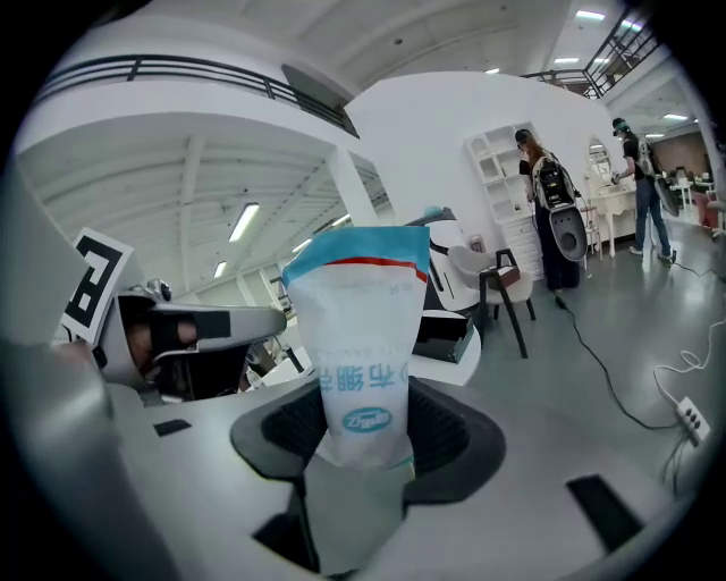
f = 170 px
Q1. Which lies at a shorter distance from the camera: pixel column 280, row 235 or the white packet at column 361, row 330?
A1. the white packet at column 361, row 330

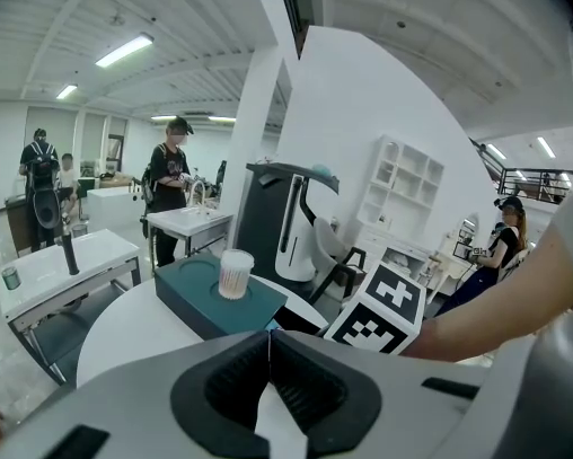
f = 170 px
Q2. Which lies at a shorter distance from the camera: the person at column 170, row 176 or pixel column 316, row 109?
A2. the person at column 170, row 176

